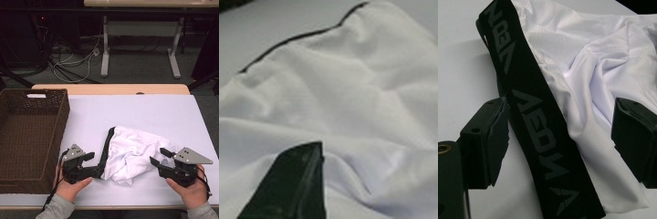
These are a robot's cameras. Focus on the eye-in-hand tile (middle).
Can you tell me whether the surface at (x=345, y=98) or the surface at (x=266, y=45) is closer to the camera?
Answer: The surface at (x=345, y=98).
The white cloth seen at (x=357, y=110): more than 42 centimeters from the lens or not? Write 1 for yes and 0 for no.
Answer: 0
Say whether the surface at (x=335, y=41) sits closer to the lens than the surface at (x=226, y=165) does. Write 1 for yes and 0 for no.
Answer: 0
Where along the depth axis is the surface at (x=284, y=126), counting from the camera?
Answer: About 22.7 centimeters.
What is the distance between the camera and the surface at (x=236, y=110)?
Answer: About 23.6 centimeters.
Give me the depth of the surface at (x=268, y=57).
Answer: About 25.7 centimeters.
